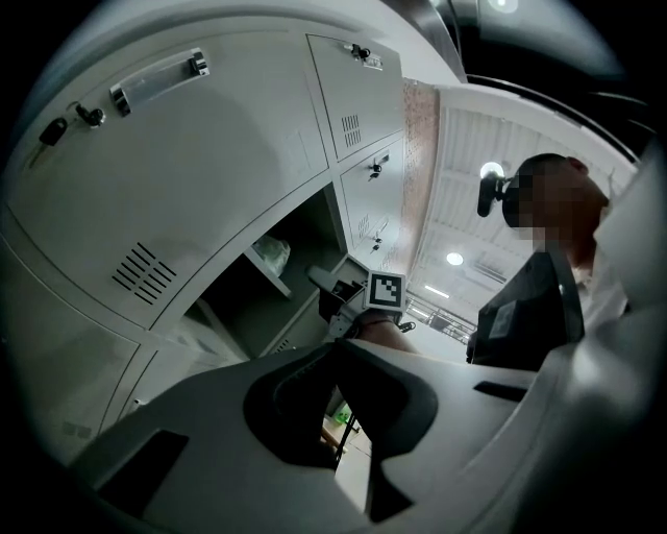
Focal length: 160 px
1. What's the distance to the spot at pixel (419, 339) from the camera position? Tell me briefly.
The depth of the spot at pixel (419, 339) is 158.4 in.
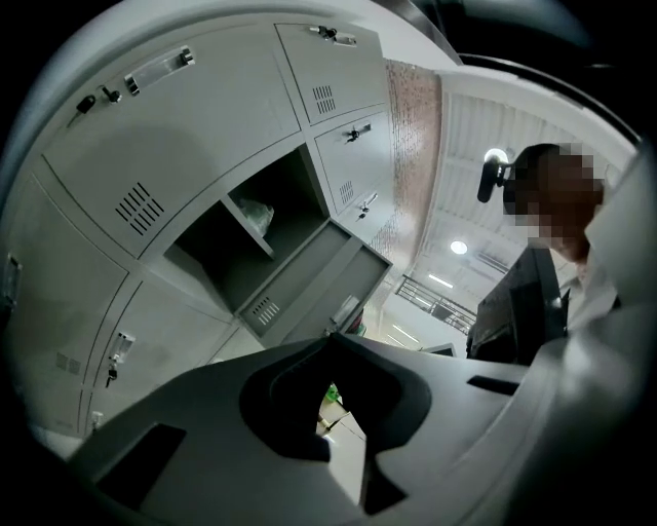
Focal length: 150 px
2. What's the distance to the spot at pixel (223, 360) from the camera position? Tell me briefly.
The depth of the spot at pixel (223, 360) is 16.2 in.
